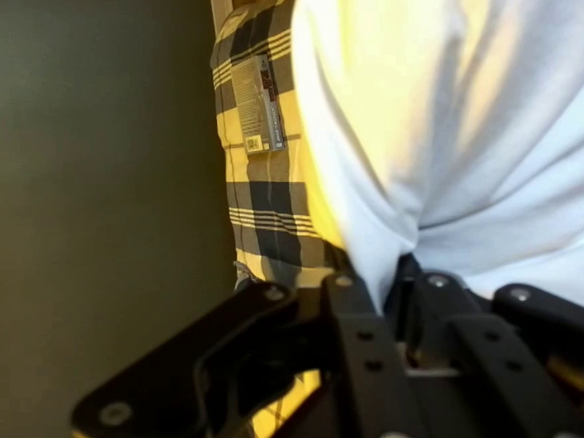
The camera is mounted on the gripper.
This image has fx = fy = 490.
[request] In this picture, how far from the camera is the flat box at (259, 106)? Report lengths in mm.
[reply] About 928 millimeters from the camera.
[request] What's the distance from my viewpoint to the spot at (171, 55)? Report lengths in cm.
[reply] About 229.8 centimeters from the camera.
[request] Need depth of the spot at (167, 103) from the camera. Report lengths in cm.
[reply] 229.4 centimeters, roughly.
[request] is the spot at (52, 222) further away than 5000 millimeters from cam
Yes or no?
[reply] no
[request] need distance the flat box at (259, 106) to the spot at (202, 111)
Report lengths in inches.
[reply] Straight line: 60.6 inches.
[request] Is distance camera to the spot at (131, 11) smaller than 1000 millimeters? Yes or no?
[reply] no
